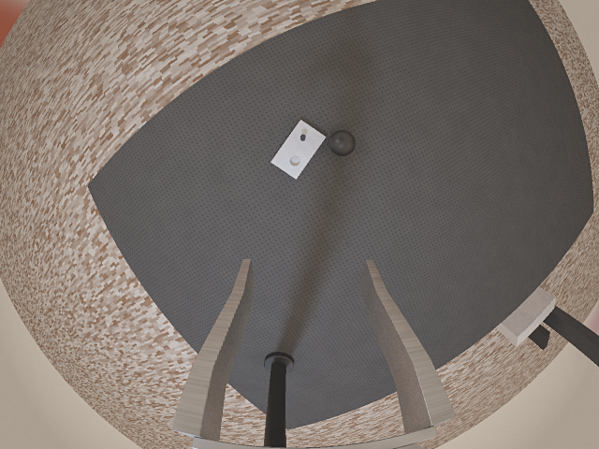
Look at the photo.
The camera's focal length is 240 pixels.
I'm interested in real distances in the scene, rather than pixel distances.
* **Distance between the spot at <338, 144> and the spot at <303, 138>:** 2.7 inches
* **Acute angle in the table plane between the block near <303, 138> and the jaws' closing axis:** 56°
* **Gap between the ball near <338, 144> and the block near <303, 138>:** 0.3 inches
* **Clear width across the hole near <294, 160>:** 0.8 inches
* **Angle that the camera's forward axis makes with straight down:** 13°
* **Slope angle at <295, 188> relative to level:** 0°
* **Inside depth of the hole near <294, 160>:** 0.5 inches
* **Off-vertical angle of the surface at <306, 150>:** 90°
